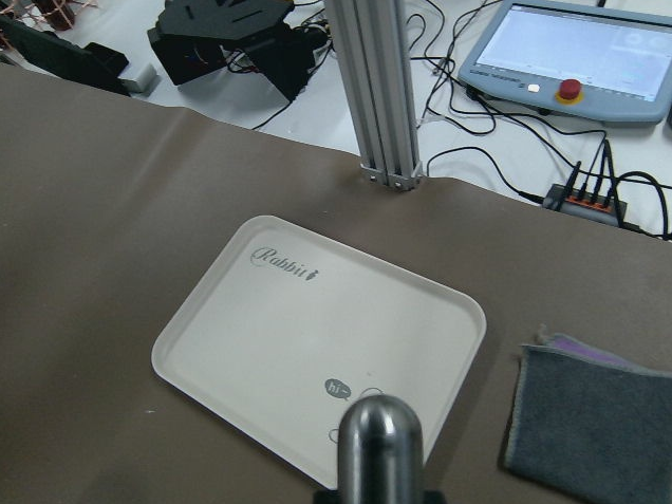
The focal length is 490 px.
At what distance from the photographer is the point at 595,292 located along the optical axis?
48.4 cm

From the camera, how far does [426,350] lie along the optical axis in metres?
0.491

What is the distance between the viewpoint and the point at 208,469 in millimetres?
478

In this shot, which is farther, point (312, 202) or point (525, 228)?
point (312, 202)

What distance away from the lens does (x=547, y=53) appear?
76.5cm

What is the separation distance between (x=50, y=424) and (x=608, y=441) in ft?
1.861

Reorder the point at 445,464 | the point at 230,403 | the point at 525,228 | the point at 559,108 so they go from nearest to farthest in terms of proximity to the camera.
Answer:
the point at 445,464, the point at 230,403, the point at 525,228, the point at 559,108

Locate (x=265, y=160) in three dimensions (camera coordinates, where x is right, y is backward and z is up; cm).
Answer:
(-10.2, -70.8, 13.3)

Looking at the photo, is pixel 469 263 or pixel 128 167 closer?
pixel 469 263

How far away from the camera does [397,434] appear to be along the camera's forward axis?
121 millimetres

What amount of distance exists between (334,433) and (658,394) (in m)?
0.286

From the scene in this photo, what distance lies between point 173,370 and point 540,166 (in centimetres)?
54.9

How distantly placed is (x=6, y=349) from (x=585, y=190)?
2.498 feet

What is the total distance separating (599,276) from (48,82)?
1.056 m

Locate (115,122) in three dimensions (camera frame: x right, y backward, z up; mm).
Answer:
(-387, -857, 228)

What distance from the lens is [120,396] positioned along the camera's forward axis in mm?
547

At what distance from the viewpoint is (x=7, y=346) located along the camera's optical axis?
629mm

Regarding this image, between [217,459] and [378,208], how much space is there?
0.333 metres

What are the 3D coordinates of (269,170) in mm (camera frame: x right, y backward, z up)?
(-94, -695, 116)

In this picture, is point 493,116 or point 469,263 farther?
point 493,116

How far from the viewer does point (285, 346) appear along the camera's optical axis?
532 millimetres

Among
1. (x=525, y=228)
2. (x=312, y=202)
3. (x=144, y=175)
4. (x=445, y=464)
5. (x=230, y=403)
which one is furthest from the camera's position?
(x=144, y=175)

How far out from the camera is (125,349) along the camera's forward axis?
0.583 metres
